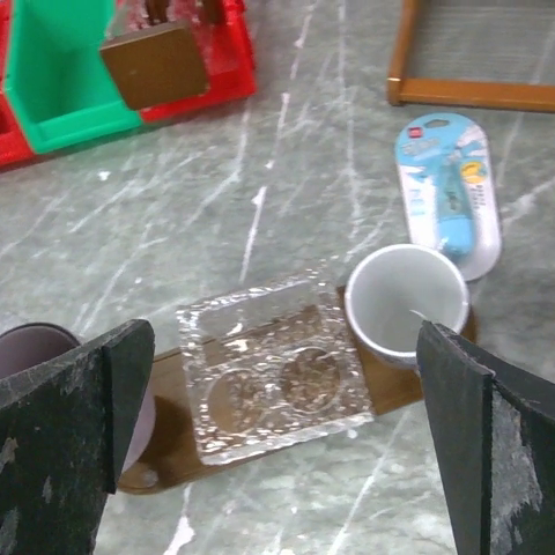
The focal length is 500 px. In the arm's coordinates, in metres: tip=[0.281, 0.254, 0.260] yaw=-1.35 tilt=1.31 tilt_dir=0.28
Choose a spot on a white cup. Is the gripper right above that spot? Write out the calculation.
White cup: at (406, 300)
Spot straight below the gripper: (348, 415)
Offset right in the picture ≈ 0.037 m
Offset up in the picture ≈ 0.083 m
Picture right, in the arm's axes = (cos(yaw), sin(yaw)) = (cos(-1.35), sin(-1.35)) = (0.219, -0.976)
Picture up, in the arm's axes = (-sin(yaw), cos(yaw)) = (0.976, 0.219)
Move = offset right * picture right + offset up * picture up = 0.037 * (0.219, -0.976) + 0.083 * (0.976, 0.219) = (0.089, -0.018) m
Target = tip + move = (0.281, 0.254) + (0.089, -0.018) = (0.370, 0.236) m
Distance to move = sqrt(0.089^2 + (-0.018)^2) = 0.091 m
Lined up (within 0.02 m)? 0.091 >= 0.02, so no
